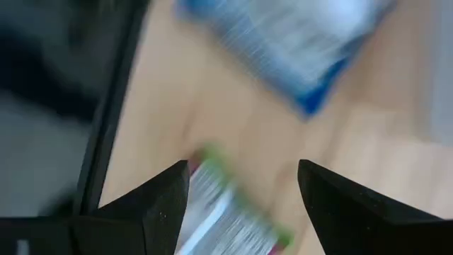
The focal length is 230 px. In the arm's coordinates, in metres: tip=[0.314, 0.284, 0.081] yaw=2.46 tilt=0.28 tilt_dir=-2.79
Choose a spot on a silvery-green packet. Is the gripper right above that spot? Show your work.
Silvery-green packet: pixel (226, 212)
Where the gripper would land: (222, 138)
Gap right in the picture ~ 0.004 m
Gap up in the picture ~ -0.069 m
Picture right, in the arm's axes = (cos(yaw), sin(yaw)) = (cos(2.46), sin(2.46)) = (-0.777, 0.630)
Picture up, in the arm's axes = (-sin(yaw), cos(yaw)) = (-0.630, -0.777)
Move = gap right * picture right + gap up * picture up = 0.004 * (-0.777, 0.630) + (-0.069) * (-0.630, -0.777) = (0.040, 0.056) m
Goal = tip + move = (0.314, 0.284) + (0.040, 0.056) = (0.354, 0.340) m
Length of the move = sqrt(0.040**2 + 0.056**2) = 0.069 m
Lined up (within 0.02 m)? 0.069 >= 0.02, so no
